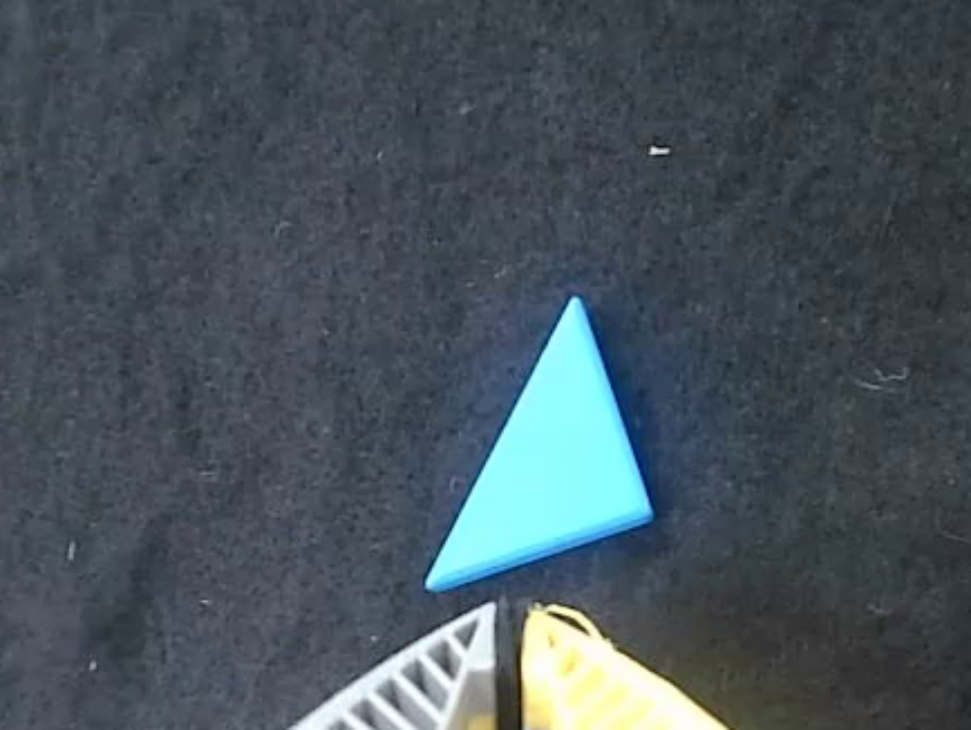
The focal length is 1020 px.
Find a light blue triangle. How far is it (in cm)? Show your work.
Position in the image: (551, 462)
Edges: (497, 440), (650, 519)
Size in pixels = √((650 − 497)² + (519 − 440)²) = 172 px
Real size ≈ 2.4 cm
Depth = focal length × real size / size in pixels = 1020 × 2.4 / 172 = 14.2 cm
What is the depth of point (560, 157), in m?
0.158
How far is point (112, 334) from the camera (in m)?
0.167
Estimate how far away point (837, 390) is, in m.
0.144
